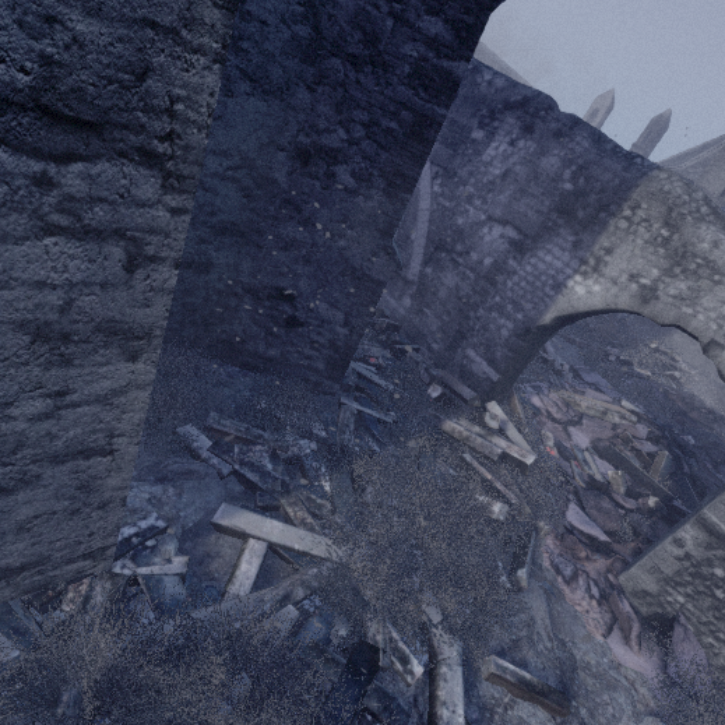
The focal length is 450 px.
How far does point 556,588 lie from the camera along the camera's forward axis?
5.22m

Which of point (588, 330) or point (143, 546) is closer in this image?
point (143, 546)

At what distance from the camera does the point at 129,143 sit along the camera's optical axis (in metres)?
1.65

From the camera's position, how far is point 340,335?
5824mm

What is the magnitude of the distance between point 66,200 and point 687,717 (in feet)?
21.3

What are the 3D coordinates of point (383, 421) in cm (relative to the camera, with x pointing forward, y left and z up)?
(621, -30, -81)

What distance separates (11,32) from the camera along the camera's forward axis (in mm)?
1296

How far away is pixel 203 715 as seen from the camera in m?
2.75

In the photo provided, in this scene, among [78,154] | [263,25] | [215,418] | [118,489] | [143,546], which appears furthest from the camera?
[215,418]

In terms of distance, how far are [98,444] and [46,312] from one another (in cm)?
93

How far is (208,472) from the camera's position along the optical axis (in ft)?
14.6

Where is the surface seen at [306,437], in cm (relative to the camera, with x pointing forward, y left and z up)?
(527, 64, -88)

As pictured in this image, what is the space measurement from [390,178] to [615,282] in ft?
10.4

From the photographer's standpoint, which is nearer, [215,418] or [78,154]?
[78,154]

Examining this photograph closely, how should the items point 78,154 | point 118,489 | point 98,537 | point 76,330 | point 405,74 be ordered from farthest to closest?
point 405,74 → point 98,537 → point 118,489 → point 76,330 → point 78,154

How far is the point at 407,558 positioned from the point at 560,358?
9.22 metres

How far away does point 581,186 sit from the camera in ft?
19.0

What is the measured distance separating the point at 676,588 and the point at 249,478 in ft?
16.4

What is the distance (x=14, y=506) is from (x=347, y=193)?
393 centimetres

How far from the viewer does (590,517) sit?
6.51 m

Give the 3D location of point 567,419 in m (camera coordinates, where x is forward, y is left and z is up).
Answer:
(8.76, -4.09, -1.13)

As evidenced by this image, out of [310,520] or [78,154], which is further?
[310,520]

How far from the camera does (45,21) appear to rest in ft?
4.33
